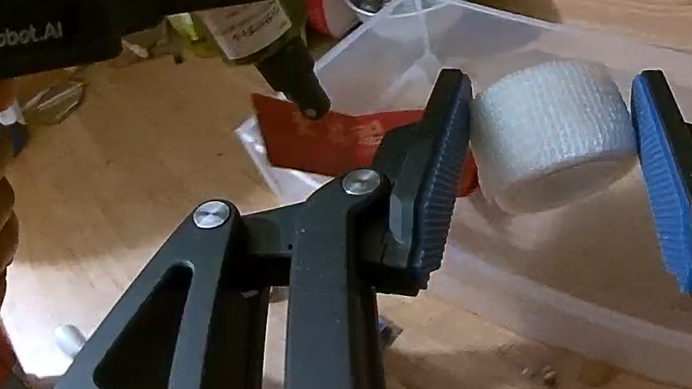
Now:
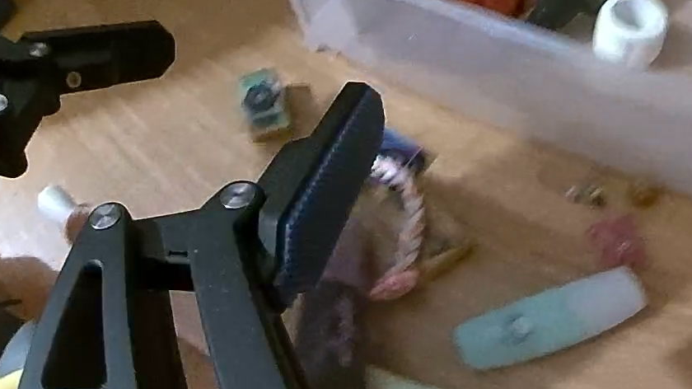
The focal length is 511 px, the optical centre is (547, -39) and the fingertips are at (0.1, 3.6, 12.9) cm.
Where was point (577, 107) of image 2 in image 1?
[540, 292]
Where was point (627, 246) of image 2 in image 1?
out of view
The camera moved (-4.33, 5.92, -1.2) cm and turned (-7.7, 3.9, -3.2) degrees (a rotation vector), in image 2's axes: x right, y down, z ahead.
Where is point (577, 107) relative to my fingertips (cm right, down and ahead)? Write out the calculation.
In image 1: (540, 292)
Lens distortion: too large to triangulate
Depth by eye ≈ 20.7 cm
Right of the camera ≈ 1.3 cm
Down from the camera ≈ 6.1 cm
From the fingertips = (right, down, depth) − fingertips = (1.3, 6.1, 20.7) − (0.1, 3.6, 12.9) = (1.2, 2.5, 7.8) cm
Between the fingers? no
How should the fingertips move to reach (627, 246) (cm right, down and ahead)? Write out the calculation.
In image 1: out of view, so can't triangulate
Depth by eye ≈ 19.3 cm
Right of the camera ≈ 3.4 cm
Down from the camera ≈ 12.3 cm
From the fingertips = (right, down, depth) − fingertips = (3.4, 12.3, 19.3) − (0.1, 3.6, 12.9) = (3.3, 8.7, 6.4) cm
Between the fingers? no
